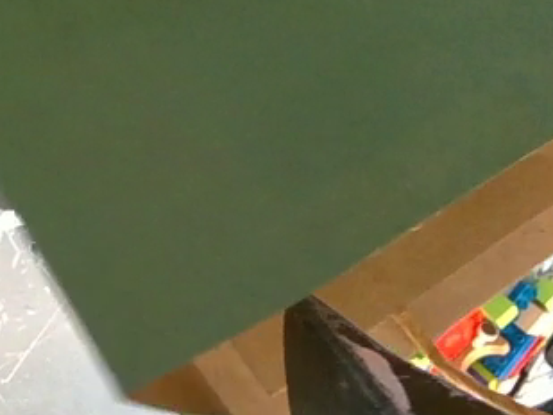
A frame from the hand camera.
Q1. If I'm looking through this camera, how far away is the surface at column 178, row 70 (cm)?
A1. It's roughly 12.5 cm from the lens.

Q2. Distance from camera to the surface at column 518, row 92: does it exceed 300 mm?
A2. no

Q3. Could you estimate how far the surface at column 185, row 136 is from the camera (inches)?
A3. Close to 4.8 in.

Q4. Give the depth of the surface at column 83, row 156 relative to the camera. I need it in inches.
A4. I'd estimate 4.6 in.

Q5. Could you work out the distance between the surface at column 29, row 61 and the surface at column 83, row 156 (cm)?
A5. The distance is about 2.0 cm.

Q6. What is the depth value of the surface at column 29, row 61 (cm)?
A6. It's 12.1 cm away.

